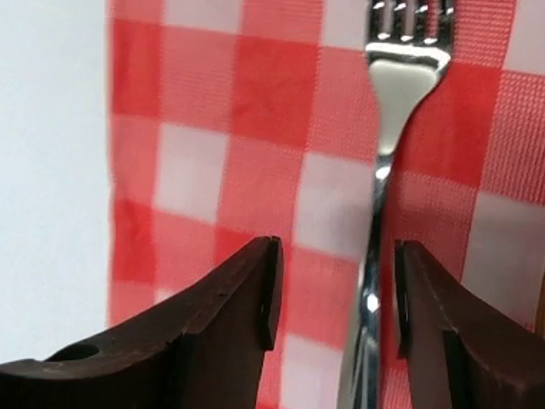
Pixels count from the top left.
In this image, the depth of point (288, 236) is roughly 18.6 centimeters.
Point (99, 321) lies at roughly 25.7 centimeters from the camera.
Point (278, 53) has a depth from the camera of 17.4 centimeters.
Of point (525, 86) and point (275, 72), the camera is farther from point (275, 72).
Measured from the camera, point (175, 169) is 20.7 centimeters away.
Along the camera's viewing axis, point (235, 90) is 18.6 centimeters out.
